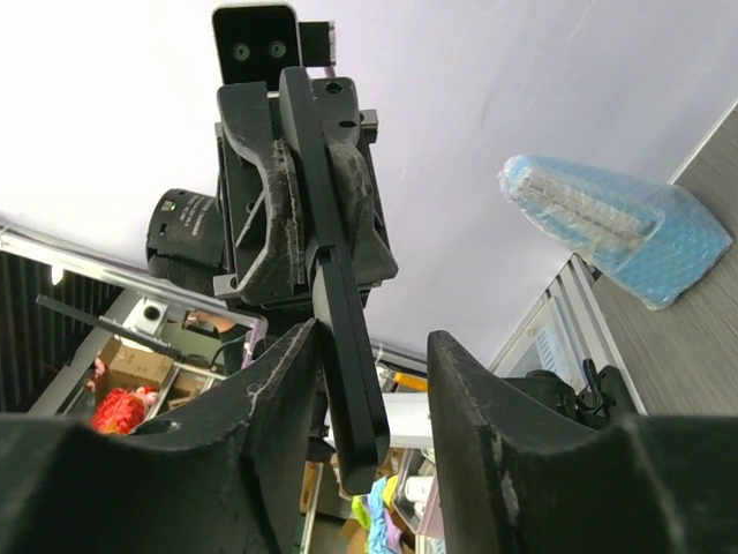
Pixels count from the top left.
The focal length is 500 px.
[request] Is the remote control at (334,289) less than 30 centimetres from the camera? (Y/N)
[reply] Y
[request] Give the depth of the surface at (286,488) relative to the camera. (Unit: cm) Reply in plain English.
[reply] 10.2 centimetres, roughly.
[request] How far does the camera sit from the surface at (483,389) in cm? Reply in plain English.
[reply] Somewhere near 9.3 centimetres.
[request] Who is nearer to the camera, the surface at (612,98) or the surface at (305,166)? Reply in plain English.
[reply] I'd say the surface at (305,166).
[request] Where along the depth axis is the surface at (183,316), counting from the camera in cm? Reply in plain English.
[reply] Looks like 82.7 centimetres.
